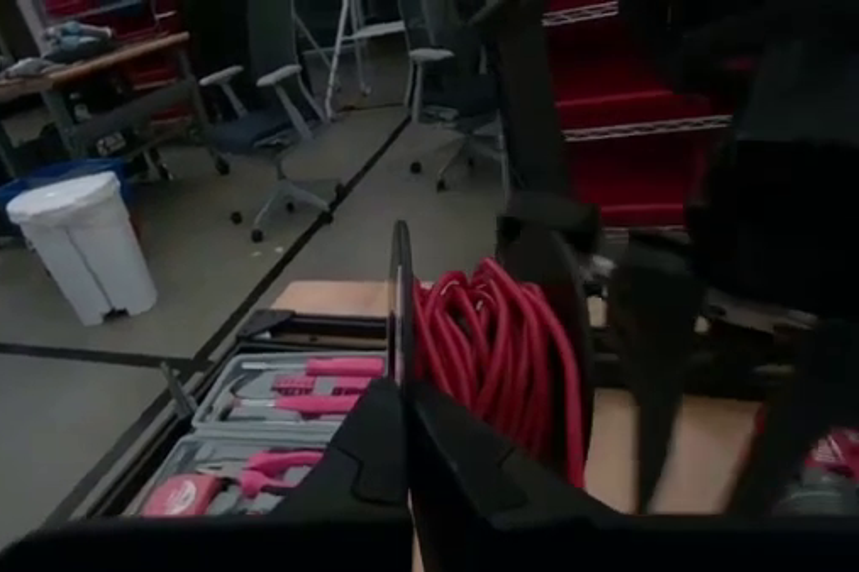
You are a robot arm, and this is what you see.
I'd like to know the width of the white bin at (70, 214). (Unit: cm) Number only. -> 39.3
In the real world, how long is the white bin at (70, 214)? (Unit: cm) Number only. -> 62.4
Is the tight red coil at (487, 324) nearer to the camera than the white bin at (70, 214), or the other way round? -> tight red coil
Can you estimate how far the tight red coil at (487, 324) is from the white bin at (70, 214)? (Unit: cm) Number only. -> 246.6
